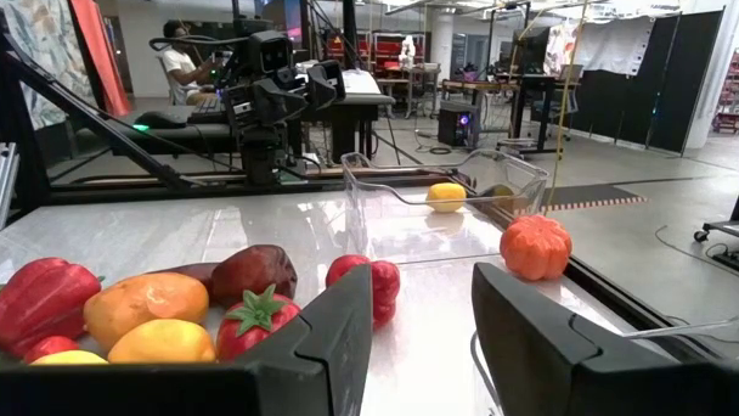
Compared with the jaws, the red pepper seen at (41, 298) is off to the left.
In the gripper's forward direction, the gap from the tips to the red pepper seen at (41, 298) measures 16.7 cm.
